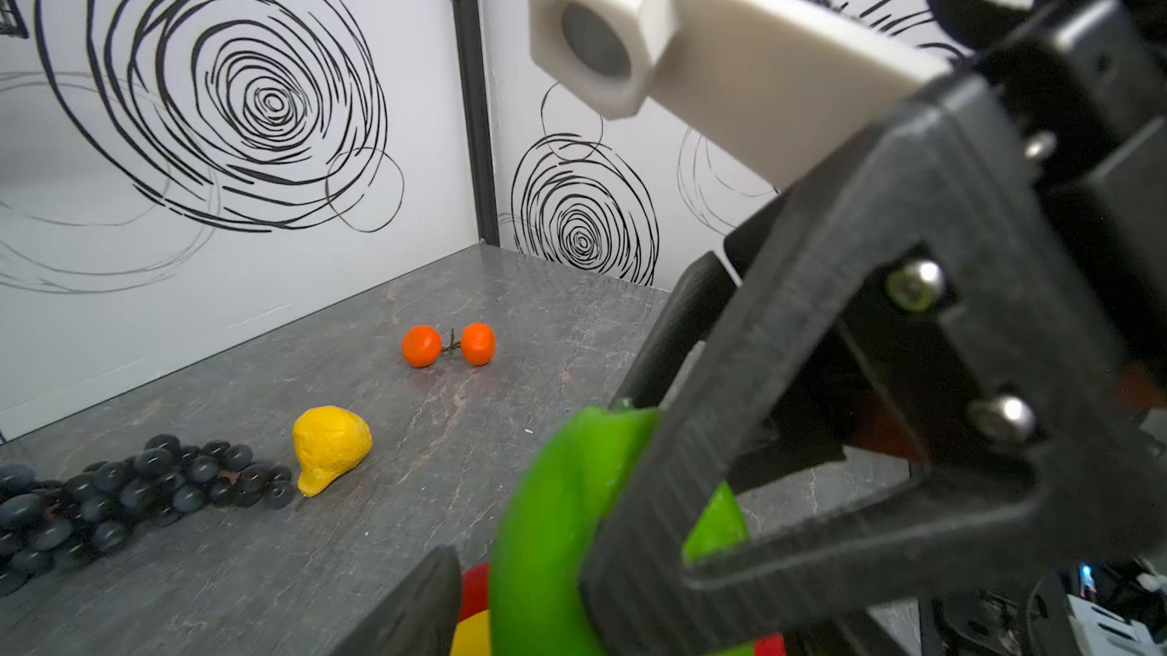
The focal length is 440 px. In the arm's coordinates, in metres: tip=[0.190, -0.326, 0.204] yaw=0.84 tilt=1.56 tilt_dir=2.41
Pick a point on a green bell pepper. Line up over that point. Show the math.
Green bell pepper: at (540, 561)
Going straight down, the gripper lands at: (616, 568)
Error right in the image ≈ -0.014 m
Error up in the image ≈ -0.015 m
Image right, in the arm's axes = (cos(yaw), sin(yaw)) = (cos(0.84), sin(0.84)) = (0.667, 0.745)
Image up, in the arm's axes = (-sin(yaw), cos(yaw)) = (-0.745, 0.667)
Move = error right × image right + error up × image up = -0.014 × (0.667, 0.745) + (-0.015) × (-0.745, 0.667) = (0.002, -0.020) m
Target = tip + move = (0.190, -0.326) + (0.002, -0.020) = (0.192, -0.346) m
Length of the move = √(0.002² + (-0.020)²) = 0.02010 m
Lined up to begin with (within 0.02 m)? 0.02010 ≥ 0.02, so no
